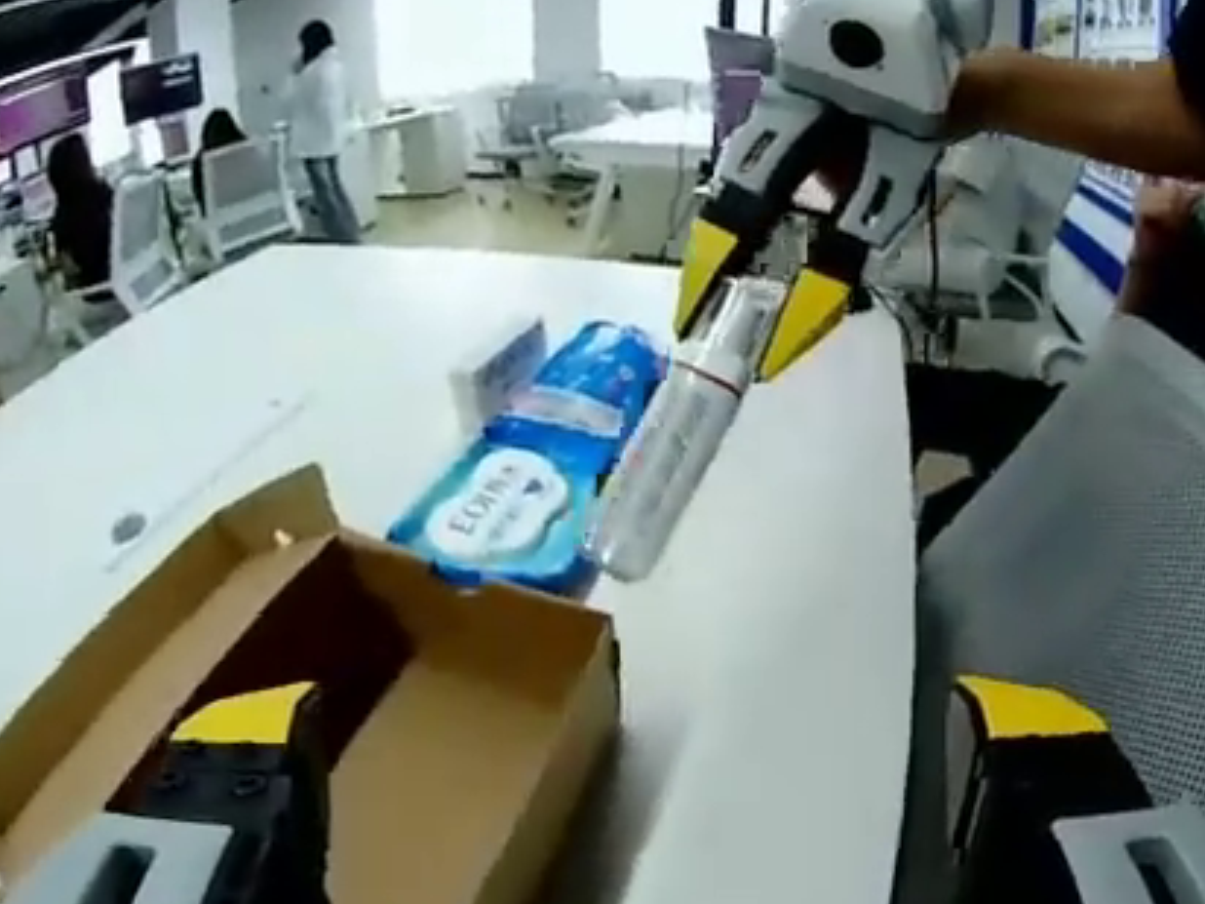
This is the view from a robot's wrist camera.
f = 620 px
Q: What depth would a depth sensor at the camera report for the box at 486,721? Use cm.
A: 29.3 centimetres or so.
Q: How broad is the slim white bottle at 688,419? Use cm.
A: Best guess: 2.9 centimetres.
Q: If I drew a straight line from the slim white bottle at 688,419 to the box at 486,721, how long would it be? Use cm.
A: It's about 19.9 centimetres.
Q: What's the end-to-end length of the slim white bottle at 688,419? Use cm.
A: Maybe 12.5 centimetres.
